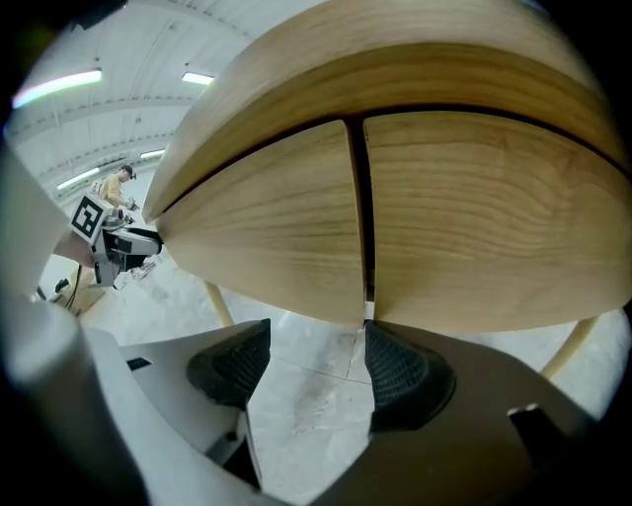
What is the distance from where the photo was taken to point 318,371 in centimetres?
31.6

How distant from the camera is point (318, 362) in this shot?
0.34 m

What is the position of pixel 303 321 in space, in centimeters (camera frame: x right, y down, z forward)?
(-4.2, 23.9, 46.3)

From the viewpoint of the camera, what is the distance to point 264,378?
0.31m

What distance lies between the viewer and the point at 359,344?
35.6cm

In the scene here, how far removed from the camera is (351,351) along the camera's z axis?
13.58 inches

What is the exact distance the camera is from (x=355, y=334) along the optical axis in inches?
15.21

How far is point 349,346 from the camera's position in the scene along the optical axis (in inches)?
14.17

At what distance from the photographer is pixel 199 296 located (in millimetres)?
687

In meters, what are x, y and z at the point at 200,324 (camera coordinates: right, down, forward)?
(-0.495, 0.323, 0.506)

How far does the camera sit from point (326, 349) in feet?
1.20

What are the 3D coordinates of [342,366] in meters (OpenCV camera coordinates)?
(0.065, 0.293, 0.315)
